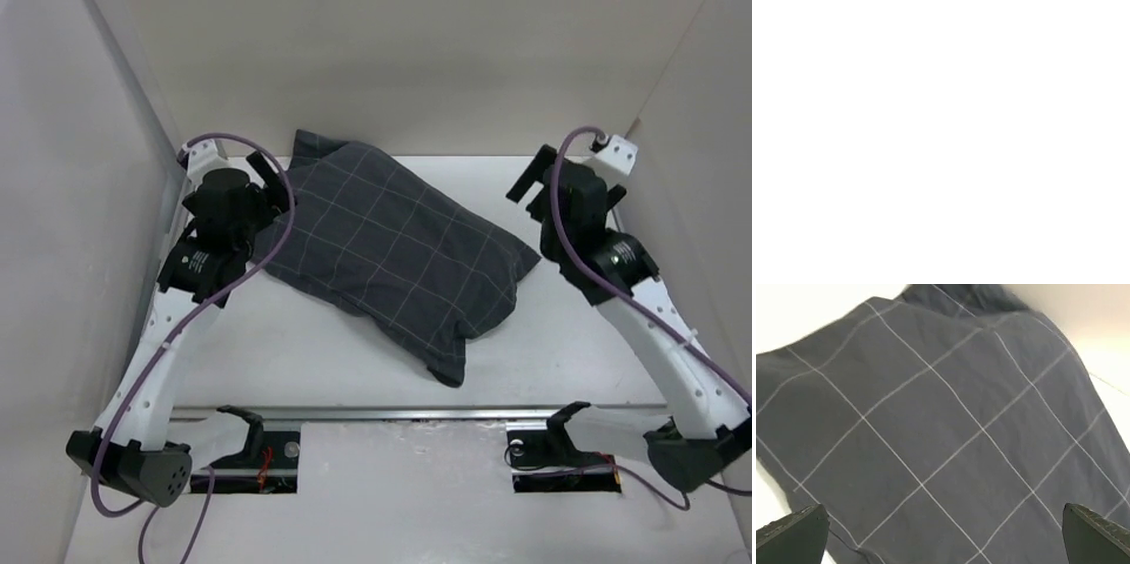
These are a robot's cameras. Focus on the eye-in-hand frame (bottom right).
what depth is the pillowcase near (936, 474) at
[inches] No need to be exact. Return JSON.
Answer:
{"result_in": 16}
